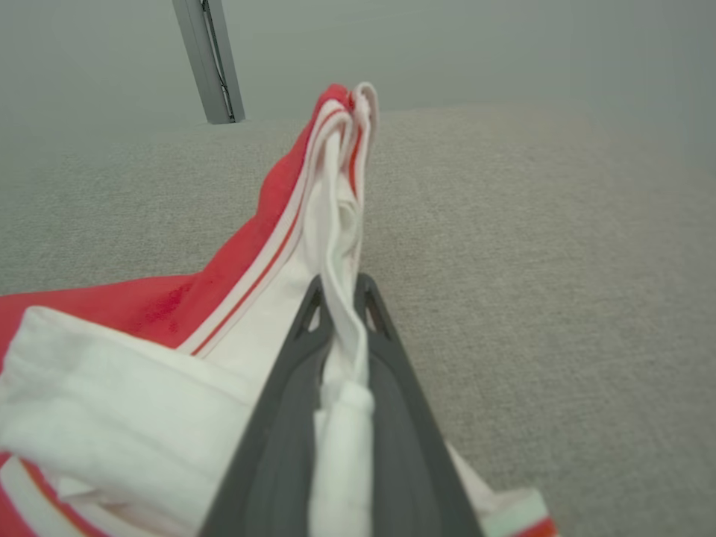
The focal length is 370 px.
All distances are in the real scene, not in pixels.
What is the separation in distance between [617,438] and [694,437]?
30mm

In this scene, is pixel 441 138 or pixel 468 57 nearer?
pixel 441 138

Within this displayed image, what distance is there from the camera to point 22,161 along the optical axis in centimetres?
27.4

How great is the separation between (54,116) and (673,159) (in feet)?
2.603

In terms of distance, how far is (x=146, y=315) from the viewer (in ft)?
0.486

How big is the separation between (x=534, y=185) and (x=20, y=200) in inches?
13.36

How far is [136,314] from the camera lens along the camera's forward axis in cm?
14.7

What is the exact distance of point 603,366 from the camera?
0.148 metres

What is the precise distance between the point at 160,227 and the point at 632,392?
23.7 centimetres

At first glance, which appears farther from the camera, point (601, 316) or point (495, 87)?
point (495, 87)

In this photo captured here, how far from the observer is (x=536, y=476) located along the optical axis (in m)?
0.121

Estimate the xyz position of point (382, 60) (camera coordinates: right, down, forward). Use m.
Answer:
(0.037, -0.320, 0.558)

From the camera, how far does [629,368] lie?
0.486ft

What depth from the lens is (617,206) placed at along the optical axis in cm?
22.4

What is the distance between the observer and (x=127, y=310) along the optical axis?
14.8 cm

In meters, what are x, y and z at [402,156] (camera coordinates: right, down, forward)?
(0.032, -0.081, 0.264)

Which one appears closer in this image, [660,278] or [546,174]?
[660,278]
